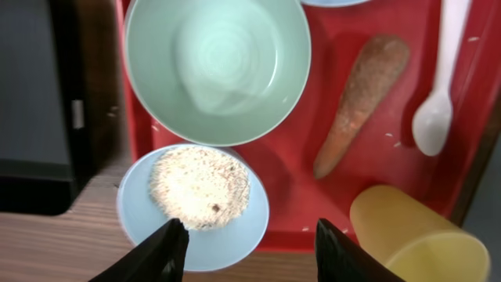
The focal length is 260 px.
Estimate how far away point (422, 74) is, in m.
0.210
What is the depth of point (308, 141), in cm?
23.0
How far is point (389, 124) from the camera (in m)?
0.225
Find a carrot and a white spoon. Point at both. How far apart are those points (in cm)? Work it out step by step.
Carrot: at (378, 67), depth ~ 17.9 cm
White spoon: at (432, 118), depth ~ 21.5 cm
Difference across the image ~ 7.3 cm
Depth difference = 21.5 - 17.9 = 3.6 cm
Total distance = sqrt(difference across the image**2 + depth difference**2) = sqrt(7.3**2 + 3.6**2) = 8.1 cm
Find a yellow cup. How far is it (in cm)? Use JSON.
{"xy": [430, 253], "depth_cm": 18.1}
